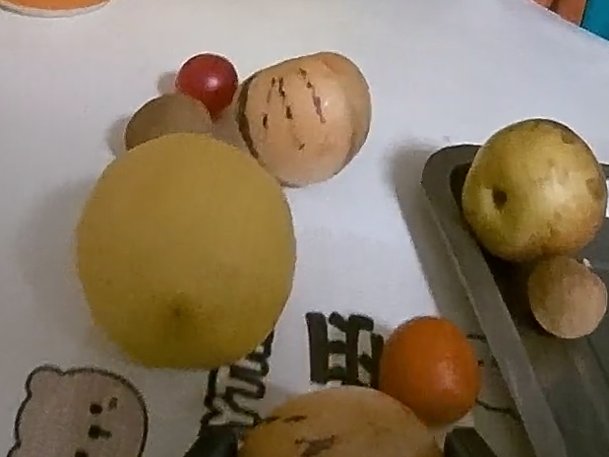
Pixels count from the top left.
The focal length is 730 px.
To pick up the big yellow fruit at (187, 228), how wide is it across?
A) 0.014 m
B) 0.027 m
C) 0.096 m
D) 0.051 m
D) 0.051 m
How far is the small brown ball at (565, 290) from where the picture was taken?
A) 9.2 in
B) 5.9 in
A) 9.2 in
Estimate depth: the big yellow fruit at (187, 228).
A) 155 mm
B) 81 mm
A) 155 mm
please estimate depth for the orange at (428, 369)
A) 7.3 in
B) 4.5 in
A) 7.3 in
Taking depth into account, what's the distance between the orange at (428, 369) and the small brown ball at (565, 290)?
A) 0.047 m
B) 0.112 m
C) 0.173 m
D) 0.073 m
D) 0.073 m
